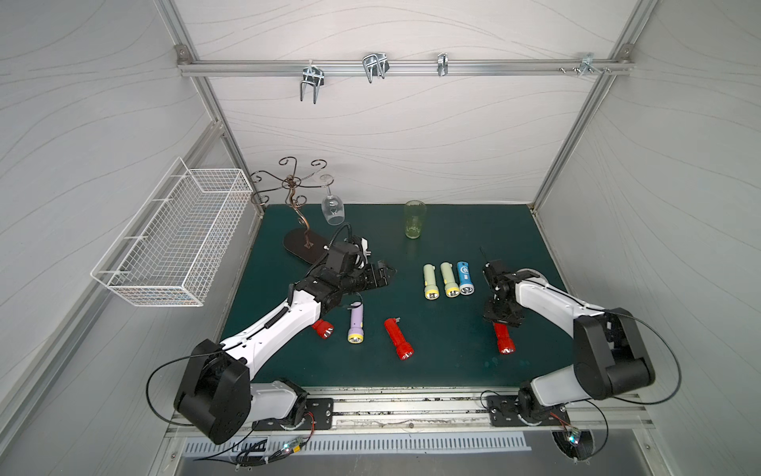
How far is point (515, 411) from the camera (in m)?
0.752
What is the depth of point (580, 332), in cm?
46.6
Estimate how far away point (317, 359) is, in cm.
87.8
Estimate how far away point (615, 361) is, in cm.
45.6
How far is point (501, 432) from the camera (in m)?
0.731
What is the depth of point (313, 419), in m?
0.738
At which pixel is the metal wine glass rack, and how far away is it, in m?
(291, 183), 0.859 m
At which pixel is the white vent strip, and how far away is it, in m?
(419, 443), 0.714 m
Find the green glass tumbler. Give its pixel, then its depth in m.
(415, 213), 1.080 m
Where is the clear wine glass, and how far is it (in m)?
(333, 206), 0.915 m
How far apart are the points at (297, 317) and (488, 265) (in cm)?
51.4
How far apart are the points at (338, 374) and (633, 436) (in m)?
0.773
